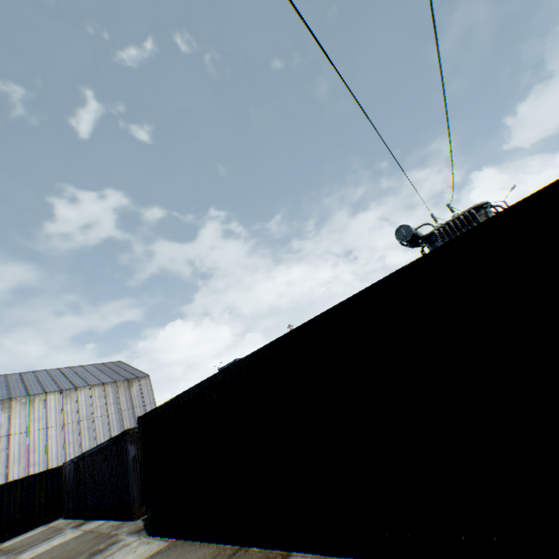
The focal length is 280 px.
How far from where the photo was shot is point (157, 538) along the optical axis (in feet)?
23.2

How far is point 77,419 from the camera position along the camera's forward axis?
32.0 m

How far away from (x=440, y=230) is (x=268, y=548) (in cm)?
1157

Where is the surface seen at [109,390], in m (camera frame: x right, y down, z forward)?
(-21.88, 14.34, 36.00)

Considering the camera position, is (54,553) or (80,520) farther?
(80,520)

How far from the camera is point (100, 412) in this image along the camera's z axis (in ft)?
111

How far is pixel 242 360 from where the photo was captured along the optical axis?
547cm

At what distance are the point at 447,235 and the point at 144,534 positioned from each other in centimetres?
1459

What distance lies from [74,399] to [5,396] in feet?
21.0

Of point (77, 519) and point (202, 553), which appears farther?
point (77, 519)

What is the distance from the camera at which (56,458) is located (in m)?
28.8

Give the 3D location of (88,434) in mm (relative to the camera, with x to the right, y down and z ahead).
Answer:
(-21658, 17594, 31719)

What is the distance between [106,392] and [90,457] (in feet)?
82.6

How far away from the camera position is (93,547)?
8328 millimetres

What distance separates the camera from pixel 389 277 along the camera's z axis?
3578 millimetres

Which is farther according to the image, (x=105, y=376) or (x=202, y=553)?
(x=105, y=376)

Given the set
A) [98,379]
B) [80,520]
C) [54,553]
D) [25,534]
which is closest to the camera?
[54,553]

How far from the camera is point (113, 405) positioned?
35.1 meters

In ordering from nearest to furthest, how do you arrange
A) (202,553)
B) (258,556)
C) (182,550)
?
(258,556), (202,553), (182,550)

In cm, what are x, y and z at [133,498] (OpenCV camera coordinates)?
(-530, 793, 1012)

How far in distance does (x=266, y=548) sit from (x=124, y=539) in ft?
20.5

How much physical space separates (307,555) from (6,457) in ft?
123

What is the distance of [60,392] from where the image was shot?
1296 inches
